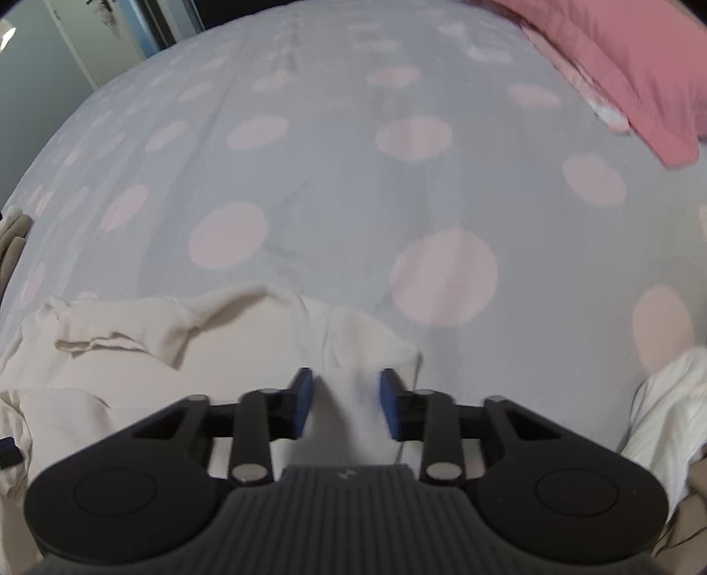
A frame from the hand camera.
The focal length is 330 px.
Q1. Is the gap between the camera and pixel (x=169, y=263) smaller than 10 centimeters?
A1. No

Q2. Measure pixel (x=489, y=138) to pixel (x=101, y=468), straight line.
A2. 34.1 centimeters

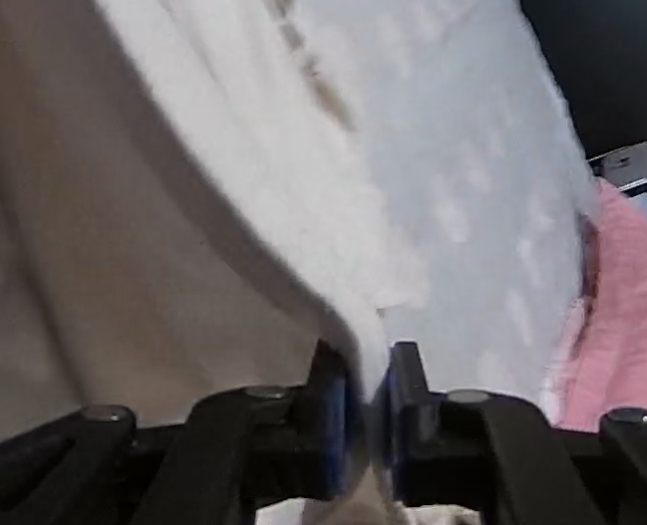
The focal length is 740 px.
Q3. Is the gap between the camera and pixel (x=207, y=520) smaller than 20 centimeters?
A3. Yes

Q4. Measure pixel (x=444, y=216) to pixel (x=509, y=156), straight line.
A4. 36.3 centimeters

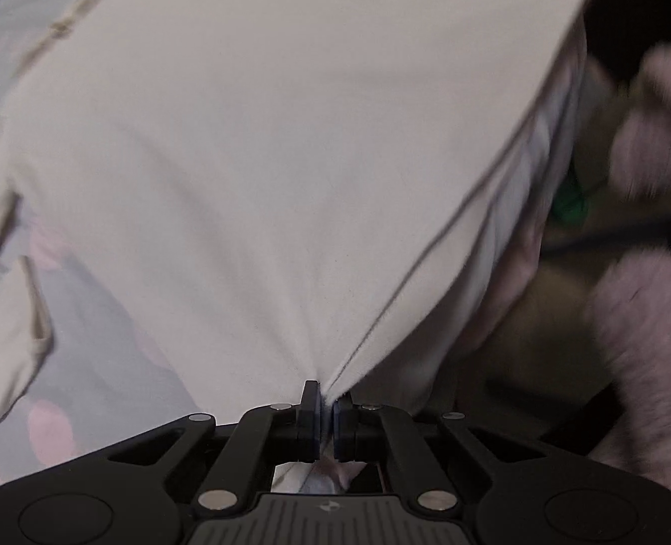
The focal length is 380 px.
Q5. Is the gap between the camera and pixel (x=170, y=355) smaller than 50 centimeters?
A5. Yes

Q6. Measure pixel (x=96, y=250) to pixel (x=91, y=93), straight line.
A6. 16.0 centimeters

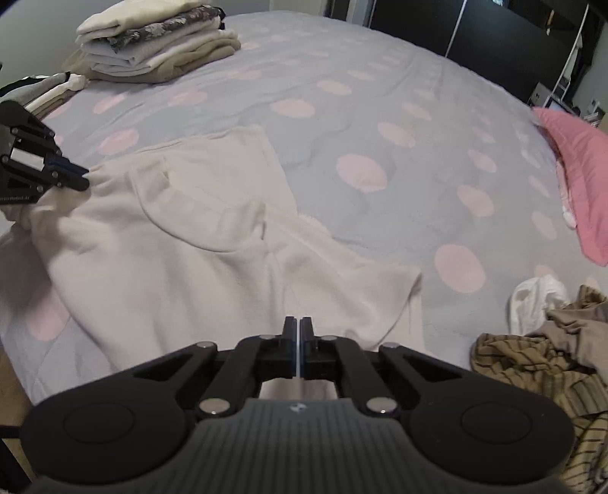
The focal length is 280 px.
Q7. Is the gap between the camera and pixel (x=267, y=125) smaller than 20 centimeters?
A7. No

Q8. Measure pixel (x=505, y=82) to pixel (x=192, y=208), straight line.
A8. 242.5 centimeters

